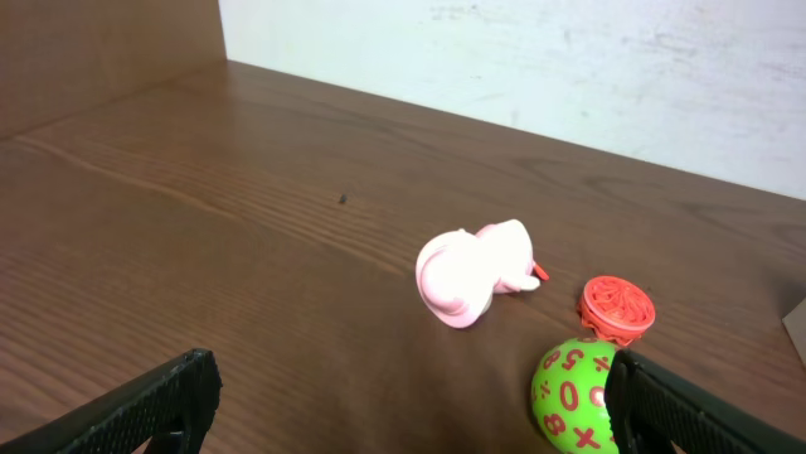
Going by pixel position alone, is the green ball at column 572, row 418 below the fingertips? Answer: Yes
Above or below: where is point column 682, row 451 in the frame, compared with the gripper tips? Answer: Below
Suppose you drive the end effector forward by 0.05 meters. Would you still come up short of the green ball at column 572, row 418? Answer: Yes
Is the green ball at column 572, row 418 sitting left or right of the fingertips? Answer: Right
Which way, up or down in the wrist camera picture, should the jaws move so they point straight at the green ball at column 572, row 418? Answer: Down
